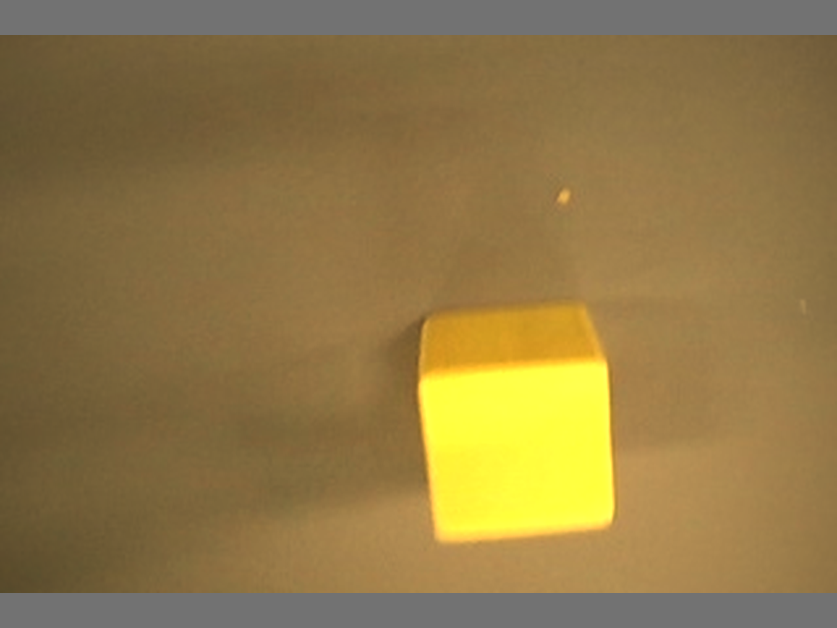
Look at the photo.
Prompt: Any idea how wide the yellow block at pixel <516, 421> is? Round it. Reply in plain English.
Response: 2 in wide.

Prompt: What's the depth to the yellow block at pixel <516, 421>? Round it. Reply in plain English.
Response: Close to 10 in.

